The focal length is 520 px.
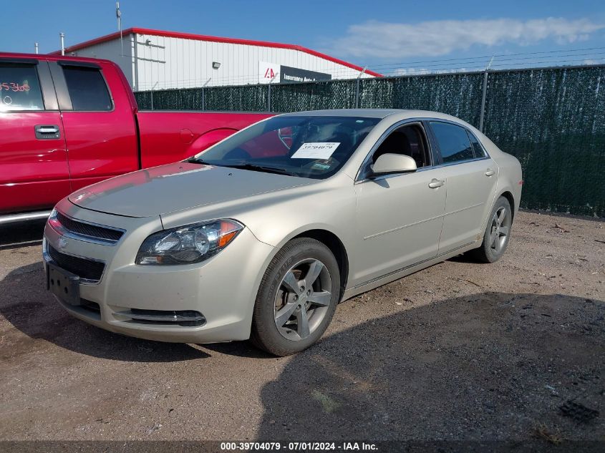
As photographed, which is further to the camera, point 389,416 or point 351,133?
point 351,133

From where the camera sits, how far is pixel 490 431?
2580mm

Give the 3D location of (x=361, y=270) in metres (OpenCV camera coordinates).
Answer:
(0.42, 0.31, 3.69)

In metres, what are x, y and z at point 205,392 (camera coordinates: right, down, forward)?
(-0.54, 0.92, 2.89)

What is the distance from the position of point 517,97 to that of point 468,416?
714cm

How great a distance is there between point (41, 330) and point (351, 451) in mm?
2415

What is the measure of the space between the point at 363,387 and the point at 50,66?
4654mm

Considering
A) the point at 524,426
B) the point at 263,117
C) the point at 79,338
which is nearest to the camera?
the point at 524,426

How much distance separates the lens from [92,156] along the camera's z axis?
18.0 ft

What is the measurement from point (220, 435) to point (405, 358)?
1341mm

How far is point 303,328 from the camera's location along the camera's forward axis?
10.8 feet

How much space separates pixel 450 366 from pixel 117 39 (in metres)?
22.1

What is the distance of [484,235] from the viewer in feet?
16.9

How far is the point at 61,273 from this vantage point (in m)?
3.08

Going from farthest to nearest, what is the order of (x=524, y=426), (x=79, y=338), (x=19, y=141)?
(x=19, y=141), (x=79, y=338), (x=524, y=426)

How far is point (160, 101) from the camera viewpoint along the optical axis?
15875mm

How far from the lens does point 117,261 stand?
110 inches

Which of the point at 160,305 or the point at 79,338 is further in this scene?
the point at 79,338

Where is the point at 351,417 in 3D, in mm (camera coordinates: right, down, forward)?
(253, 980, 2670)

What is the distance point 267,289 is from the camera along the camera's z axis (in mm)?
3002

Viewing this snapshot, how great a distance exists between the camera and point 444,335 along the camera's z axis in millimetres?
3689

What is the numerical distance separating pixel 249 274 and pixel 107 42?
22666 mm

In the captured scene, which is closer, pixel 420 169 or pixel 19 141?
pixel 420 169
